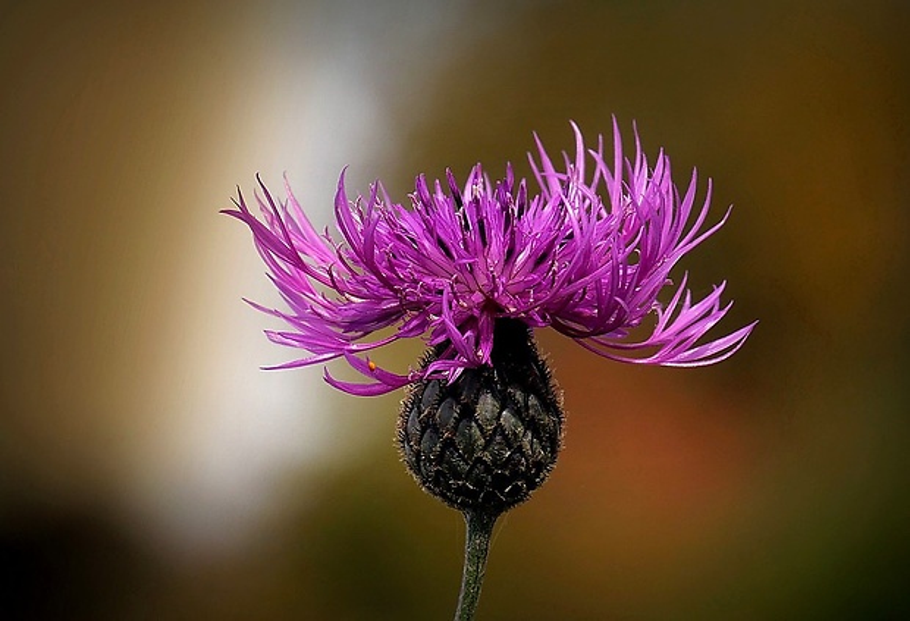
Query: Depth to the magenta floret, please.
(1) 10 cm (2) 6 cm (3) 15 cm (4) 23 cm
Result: 3
